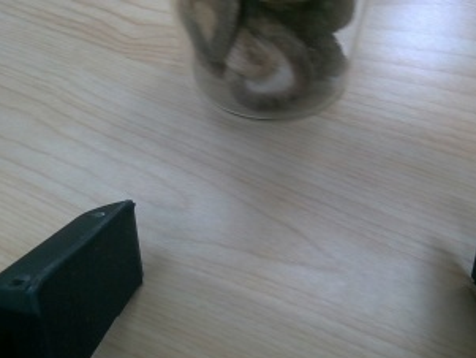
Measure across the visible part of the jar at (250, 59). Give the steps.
Actual size ≈ 5.3 cm
Edge pixels: (193, 59), (348, 59)
Apparent size = 348 − 193 = 155 px
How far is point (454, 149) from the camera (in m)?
0.117
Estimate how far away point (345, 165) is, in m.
0.114
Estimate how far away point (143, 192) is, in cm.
10.8
